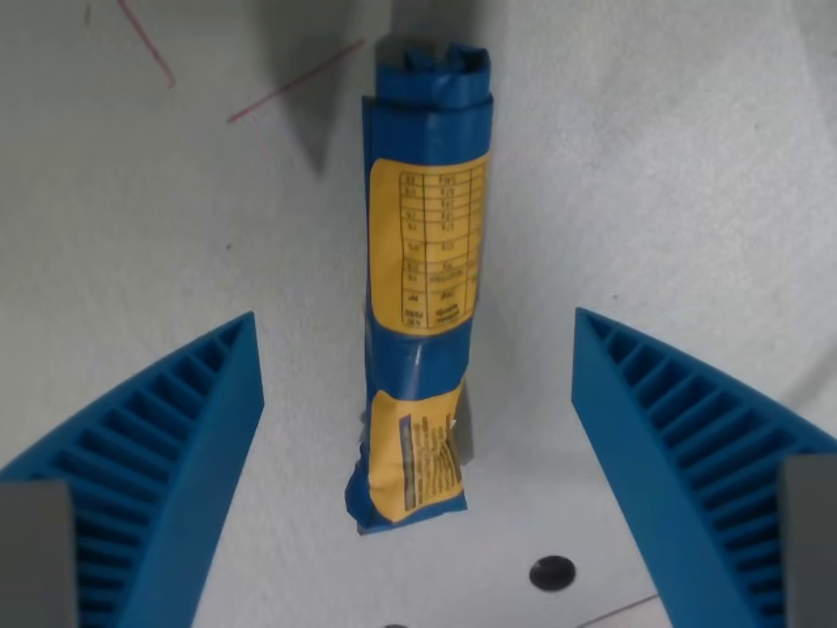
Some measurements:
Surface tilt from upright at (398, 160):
56 degrees
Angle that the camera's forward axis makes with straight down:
26 degrees
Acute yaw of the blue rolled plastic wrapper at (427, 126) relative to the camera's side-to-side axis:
89 degrees
